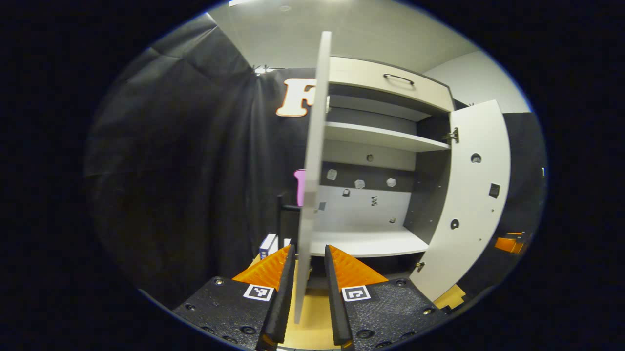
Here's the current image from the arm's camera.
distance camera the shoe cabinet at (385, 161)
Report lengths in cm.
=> 62.5 centimeters
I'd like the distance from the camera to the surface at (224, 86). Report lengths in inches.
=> 24.8 inches
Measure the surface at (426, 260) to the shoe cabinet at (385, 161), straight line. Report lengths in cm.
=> 49.2 centimeters
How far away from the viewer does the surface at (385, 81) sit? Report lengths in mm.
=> 344 millimeters
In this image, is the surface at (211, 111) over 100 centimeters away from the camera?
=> nope
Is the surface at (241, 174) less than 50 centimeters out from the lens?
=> nope
